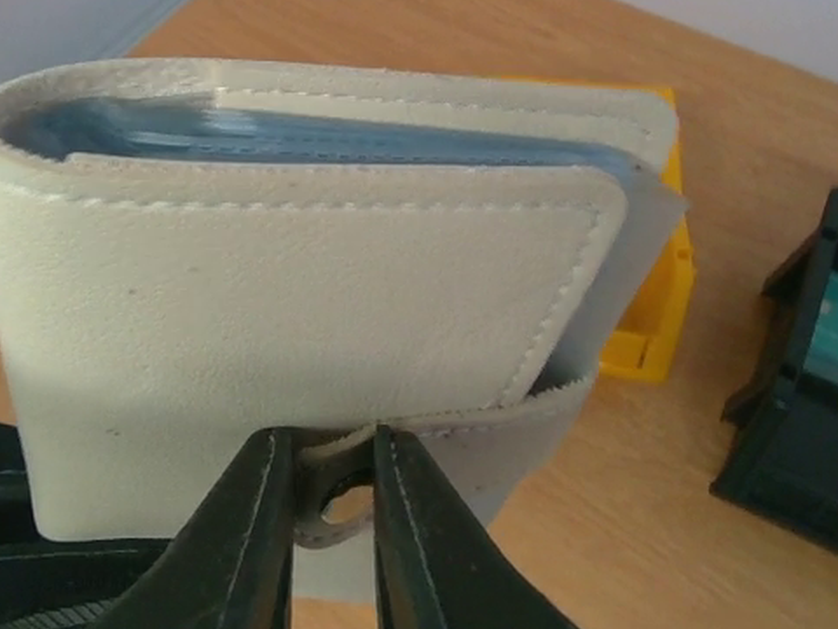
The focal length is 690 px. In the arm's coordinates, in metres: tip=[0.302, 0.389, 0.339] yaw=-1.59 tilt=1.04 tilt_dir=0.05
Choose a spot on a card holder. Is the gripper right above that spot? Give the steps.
Card holder: pixel (416, 255)
Spot straight below the gripper: (333, 467)
Gap right in the image ~ 0.013 m
Gap up in the image ~ 0.013 m
Image right, in the arm's axes = (cos(yaw), sin(yaw)) = (cos(-1.59), sin(-1.59)) = (-0.019, -1.000)
Image up, in the arm's axes = (-sin(yaw), cos(yaw)) = (1.000, -0.019)
Move = gap right * image right + gap up * image up = 0.013 * (-0.019, -1.000) + 0.013 * (1.000, -0.019) = (0.013, -0.013) m
Target = tip + move = (0.302, 0.389) + (0.013, -0.013) = (0.315, 0.376) m
Length of the move = sqrt(0.013**2 + (-0.013)**2) = 0.018 m
Lined up (within 0.02 m)? 0.018 < 0.02, so yes
